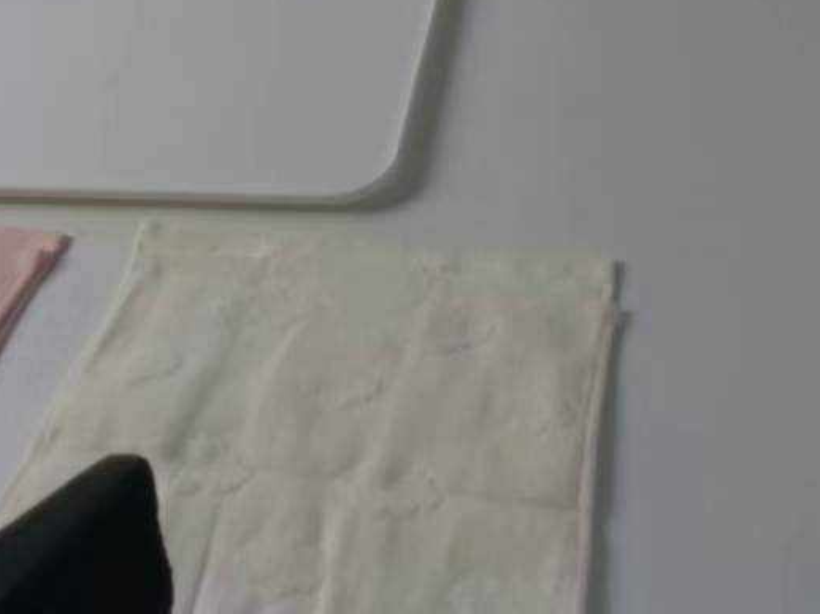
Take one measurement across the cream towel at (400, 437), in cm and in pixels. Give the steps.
Physical size: about 24.0 cm
Edge pixels: (52, 406), (596, 455)
Size in the image = sqrt((596 - 52)^2 + (455 - 406)^2) = 546 px
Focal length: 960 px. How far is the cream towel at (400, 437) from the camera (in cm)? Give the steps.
Depth = focal length * physical size / size in the image = 960 * 24.0 / 546 = 42.2 cm
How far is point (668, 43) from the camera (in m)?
0.566
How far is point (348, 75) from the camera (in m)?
0.562
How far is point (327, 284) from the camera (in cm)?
46.8
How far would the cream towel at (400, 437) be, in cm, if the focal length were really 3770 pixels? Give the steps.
Depth = focal length * physical size / size in the image = 3770 * 24.0 / 546 = 165.7 cm
